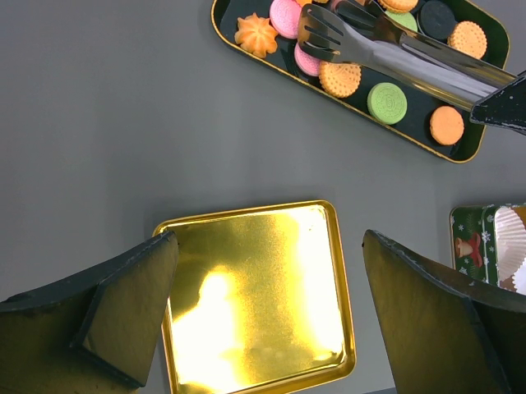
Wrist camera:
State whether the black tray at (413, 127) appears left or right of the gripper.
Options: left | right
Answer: right
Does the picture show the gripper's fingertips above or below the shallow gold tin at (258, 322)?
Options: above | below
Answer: above
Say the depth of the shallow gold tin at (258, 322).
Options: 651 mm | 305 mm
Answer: 305 mm
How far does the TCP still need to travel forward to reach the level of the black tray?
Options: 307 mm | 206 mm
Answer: 206 mm
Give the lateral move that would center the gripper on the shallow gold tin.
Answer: left 10 mm
